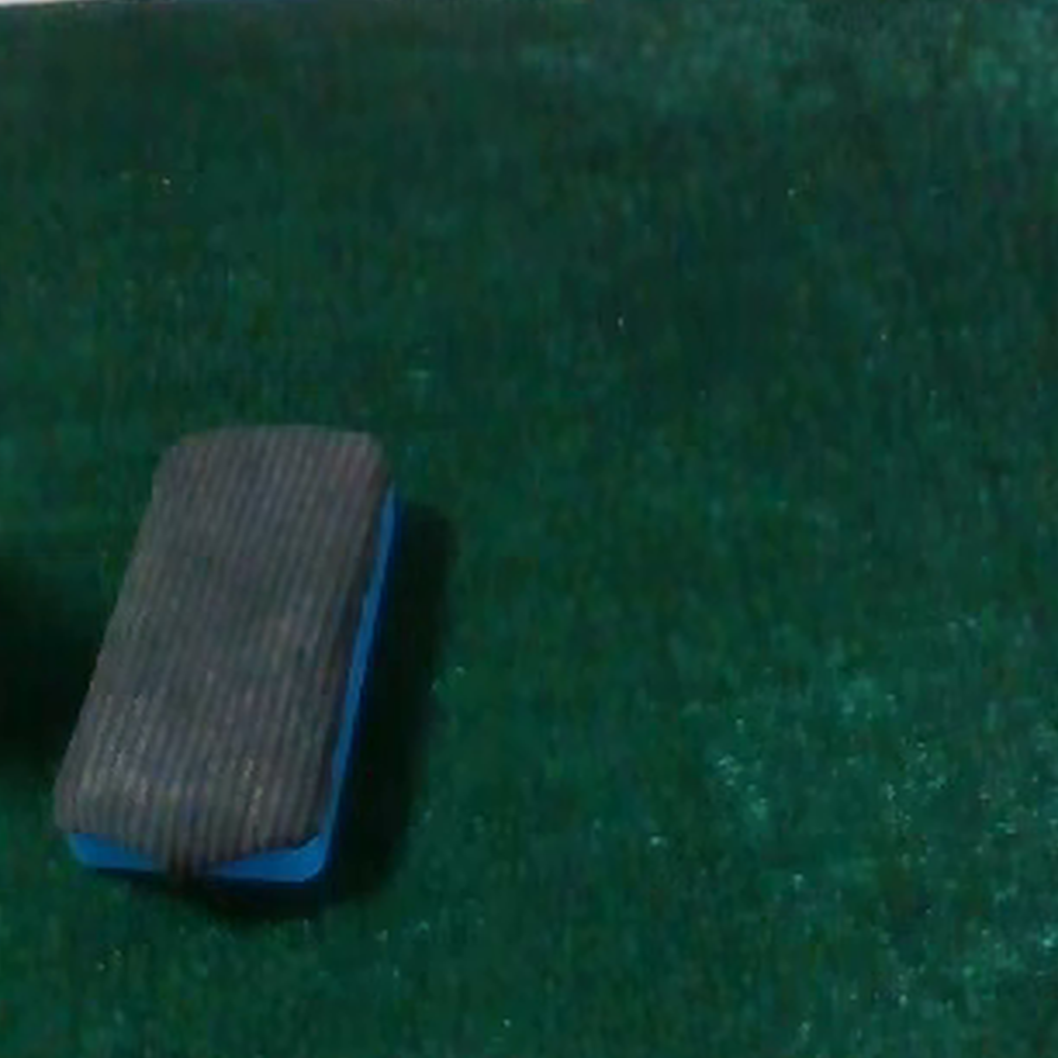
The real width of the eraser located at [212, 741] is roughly 2 inches.
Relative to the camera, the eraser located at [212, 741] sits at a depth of 17 inches.
